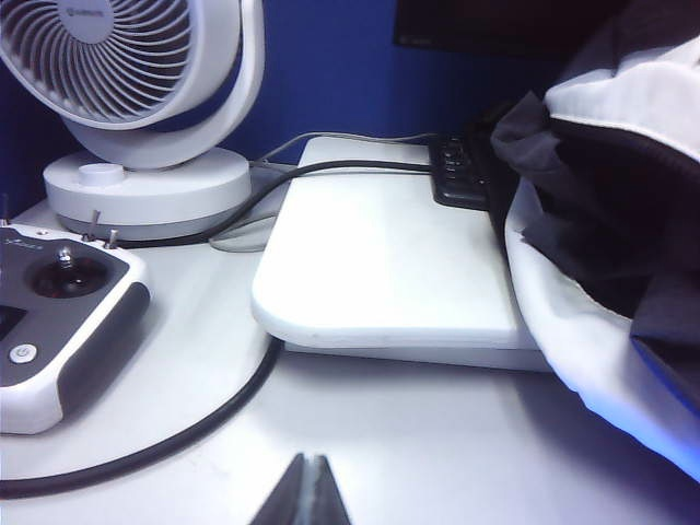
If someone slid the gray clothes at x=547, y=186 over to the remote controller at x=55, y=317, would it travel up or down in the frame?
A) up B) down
B) down
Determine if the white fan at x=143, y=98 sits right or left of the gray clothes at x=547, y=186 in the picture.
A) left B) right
A) left
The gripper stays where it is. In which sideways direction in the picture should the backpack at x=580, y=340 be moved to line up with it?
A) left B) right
A) left
